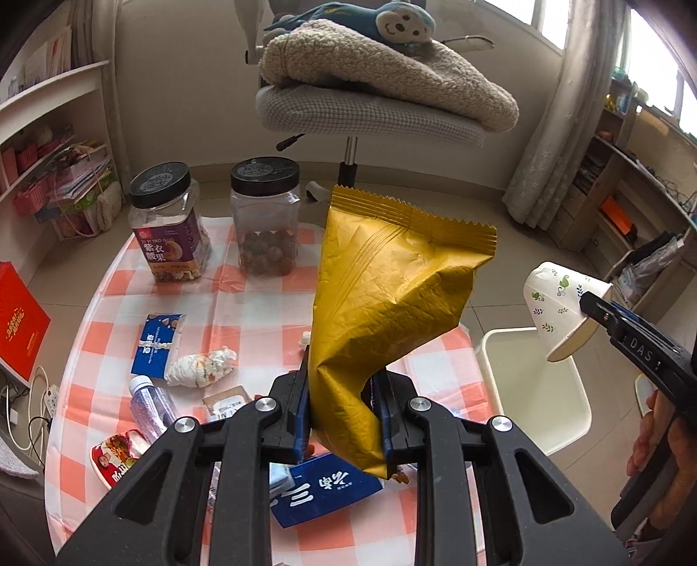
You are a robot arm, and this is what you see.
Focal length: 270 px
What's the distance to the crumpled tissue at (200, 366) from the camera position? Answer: I'd say 262 millimeters.
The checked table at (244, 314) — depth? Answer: About 350 millimeters.
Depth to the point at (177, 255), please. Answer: Roughly 333 millimeters from the viewpoint.
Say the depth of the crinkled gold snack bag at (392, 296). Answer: It's 80 millimeters away.
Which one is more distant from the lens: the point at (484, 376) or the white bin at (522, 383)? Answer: The white bin at (522, 383).
